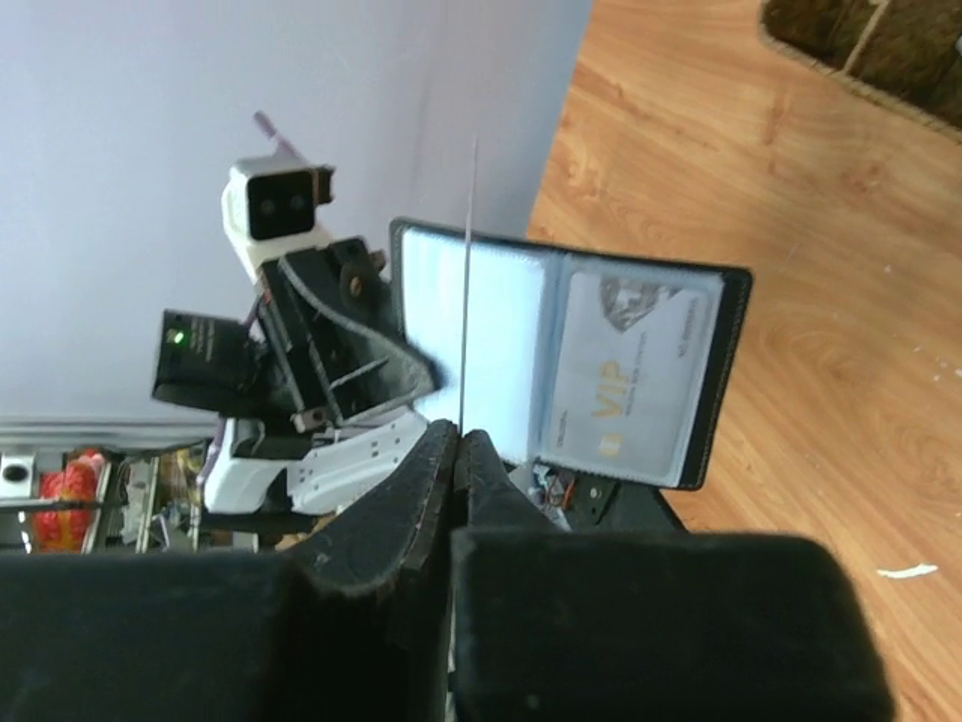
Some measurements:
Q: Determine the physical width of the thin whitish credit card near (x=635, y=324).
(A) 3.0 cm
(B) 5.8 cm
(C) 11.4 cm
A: B
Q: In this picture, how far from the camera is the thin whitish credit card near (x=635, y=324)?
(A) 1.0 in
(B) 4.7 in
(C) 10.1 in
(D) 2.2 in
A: C
